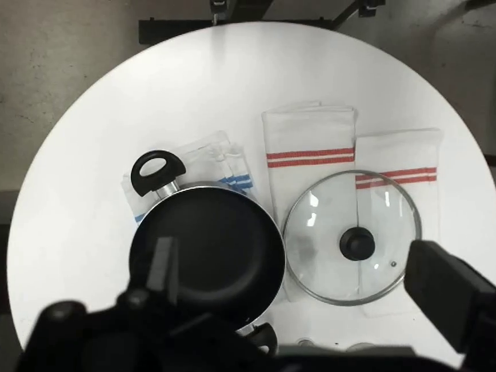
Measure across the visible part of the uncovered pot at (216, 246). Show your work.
Real size ≈ 25.5 cm
Edge pixels: (143, 216), (282, 277)
Size in pixels = √((282 - 143)² + (277 - 216)²) = 152 px
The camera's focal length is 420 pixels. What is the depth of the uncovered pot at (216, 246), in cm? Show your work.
Distance = focal length · real size / size in pixels = 420 · 25.5 / 152 = 70.5 cm
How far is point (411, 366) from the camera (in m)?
0.09
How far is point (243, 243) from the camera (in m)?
0.75
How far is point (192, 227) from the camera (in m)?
0.75
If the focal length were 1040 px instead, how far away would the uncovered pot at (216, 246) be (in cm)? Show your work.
Distance = focal length · real size / size in pixels = 1040 · 25.5 / 152 = 174.5 cm
